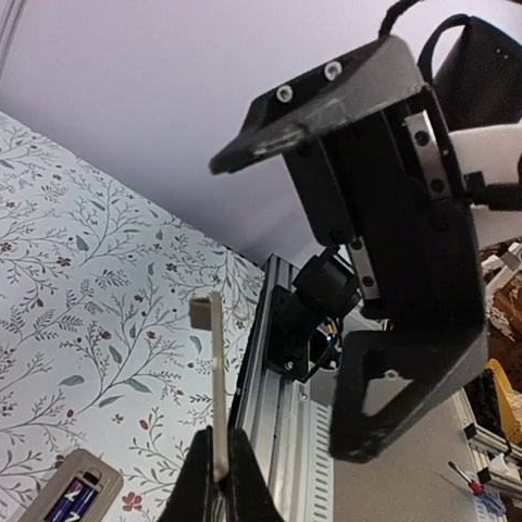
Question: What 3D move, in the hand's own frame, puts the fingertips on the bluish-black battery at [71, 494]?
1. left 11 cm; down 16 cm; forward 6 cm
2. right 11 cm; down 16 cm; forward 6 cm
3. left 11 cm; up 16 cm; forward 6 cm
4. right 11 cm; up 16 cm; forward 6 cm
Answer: 1

